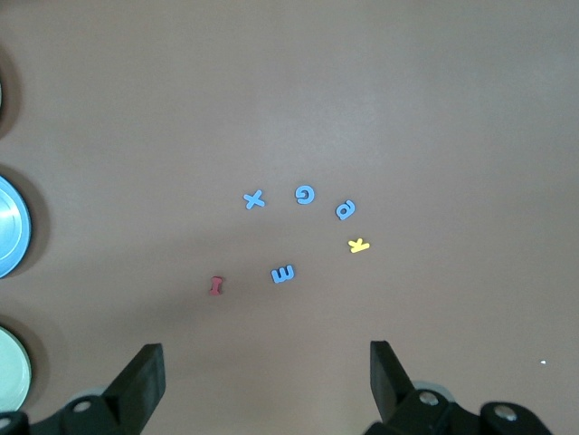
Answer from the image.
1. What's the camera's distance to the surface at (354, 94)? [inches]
22.9
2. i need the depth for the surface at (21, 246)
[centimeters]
57.6
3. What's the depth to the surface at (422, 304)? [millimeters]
631
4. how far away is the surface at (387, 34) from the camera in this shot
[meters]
0.570
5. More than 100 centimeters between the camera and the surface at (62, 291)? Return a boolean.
False
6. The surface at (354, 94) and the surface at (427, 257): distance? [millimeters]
310
